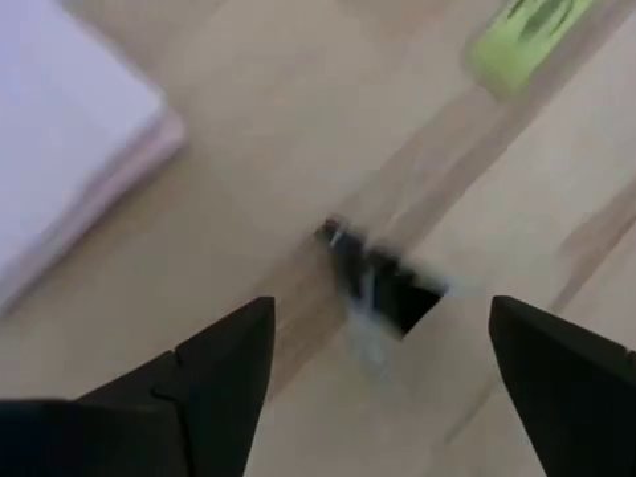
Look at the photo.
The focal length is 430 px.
Operator: Quick sanity check: is the pink notepad located at x=21, y=146 closer than 0.2 m to the end effector tips? Reply YES or NO.
Robot: YES.
Operator: how far do my fingers have to go to hit the small black clip located at x=376, y=286, each way
Robot: Left: 0.000 m, up: 0.001 m, forward: 0.013 m.
